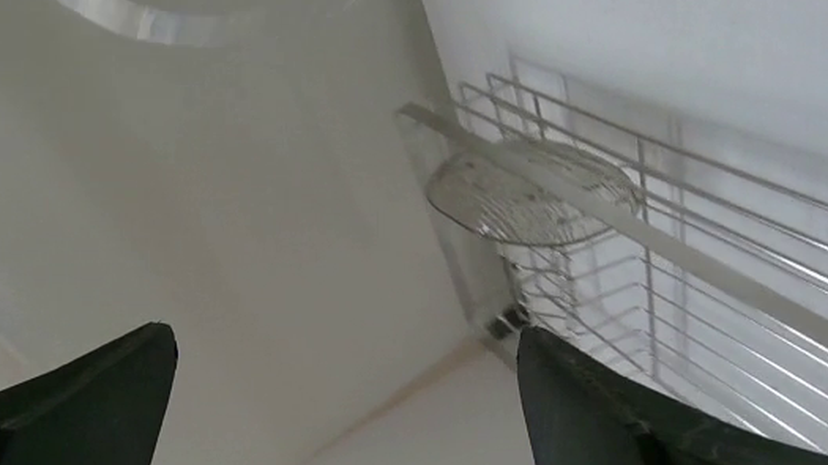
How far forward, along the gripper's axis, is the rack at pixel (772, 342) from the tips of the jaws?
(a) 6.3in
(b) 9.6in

a

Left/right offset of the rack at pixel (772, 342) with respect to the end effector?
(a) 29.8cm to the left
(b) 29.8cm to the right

b

